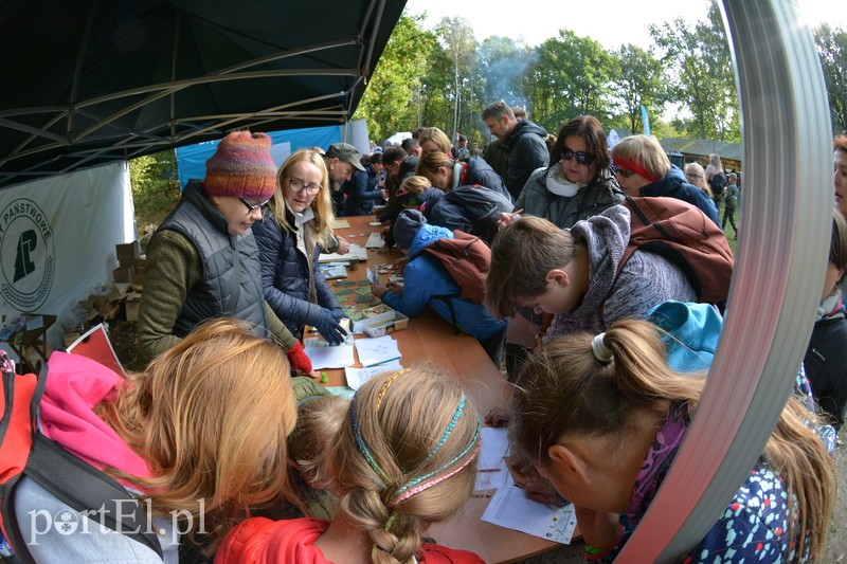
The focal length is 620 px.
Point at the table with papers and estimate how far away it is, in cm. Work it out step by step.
Location: (484, 397)
Edges: (354, 219), (522, 556)
Size in the image = √((522 - 354)² + (556 - 219)²) = 377 px
Physical size ≈ 132.2 cm
Depth = focal length × physical size / size in the image = 620 × 132.2 / 377 = 217.4 cm
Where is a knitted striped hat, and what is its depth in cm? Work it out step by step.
Location: (241, 167)
Edges: (205, 190), (270, 148)
Size in the image = √((270 - 205)² + (190 - 148)²) = 77 px
Physical size ≈ 22.8 cm
Depth = focal length × physical size / size in the image = 620 × 22.8 / 77 = 183.6 cm
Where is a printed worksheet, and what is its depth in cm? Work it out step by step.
Location: (530, 515)
Edges: (488, 504), (574, 528)
Size in the image = √((574 - 488)² + (528 - 504)²) = 89 px
Physical size ≈ 22.5 cm
Depth = focal length × physical size / size in the image = 620 × 22.5 / 89 = 156.7 cm
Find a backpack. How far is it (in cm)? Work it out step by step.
Location: (682, 243)
Edges: (626, 198), (730, 282)
Size in the image = √((730 - 626)² + (282 - 198)²) = 134 px
Physical size ≈ 36.5 cm
Depth = focal length × physical size / size in the image = 620 × 36.5 / 134 = 168.9 cm
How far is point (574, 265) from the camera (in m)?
1.76
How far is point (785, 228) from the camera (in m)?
0.71
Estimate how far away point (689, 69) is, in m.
0.81
